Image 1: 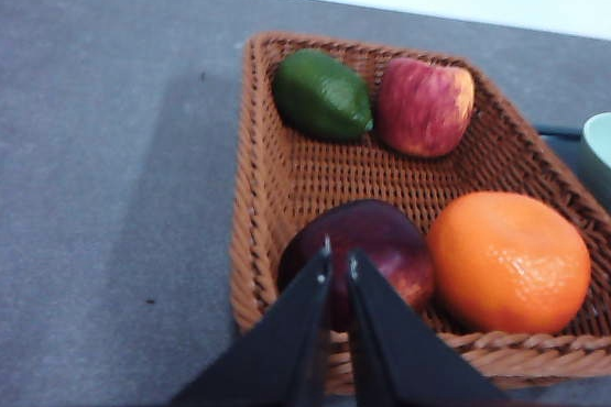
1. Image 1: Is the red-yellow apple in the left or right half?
right
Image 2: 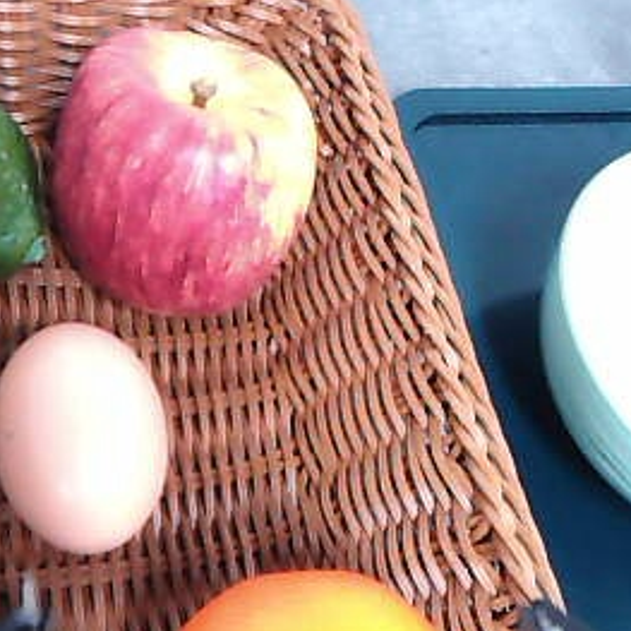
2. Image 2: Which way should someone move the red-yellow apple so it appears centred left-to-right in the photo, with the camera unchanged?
right
